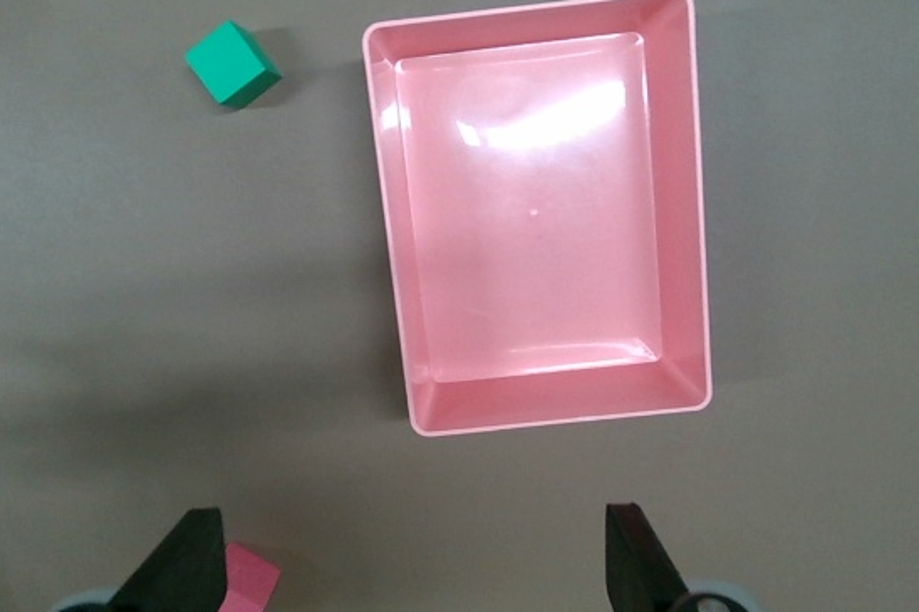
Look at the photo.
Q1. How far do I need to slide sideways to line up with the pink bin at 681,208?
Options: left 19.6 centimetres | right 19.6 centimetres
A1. right 19.6 centimetres

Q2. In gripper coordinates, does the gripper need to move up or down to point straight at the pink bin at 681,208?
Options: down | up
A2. up

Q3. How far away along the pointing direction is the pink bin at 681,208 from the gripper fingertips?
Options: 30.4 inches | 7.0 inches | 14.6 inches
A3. 14.6 inches

